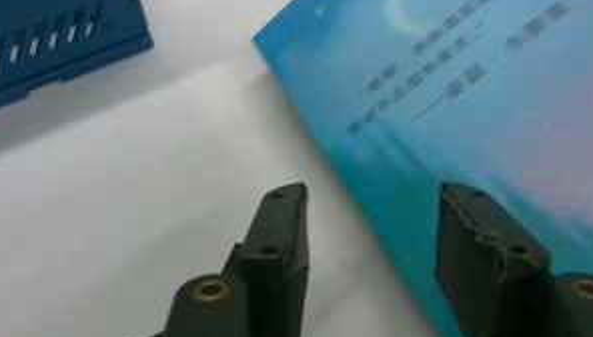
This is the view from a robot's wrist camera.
Point (319,141) and point (447,331): which of them is farther from the lens? -> Probably point (319,141).
What's the depth to point (53,87) in cm? -> It's 17.1 cm away.
What's the distance from my viewpoint to point (461,105) in cm? -> About 12.8 cm.
Guess how far point (137,113) is from the lens. (in cm) -> Close to 16.5 cm.
What's the depth to point (75,141) in cm? -> Somewhere near 15.8 cm.
Depth estimate for point (375,235), please. (in cm) -> Approximately 14.2 cm.
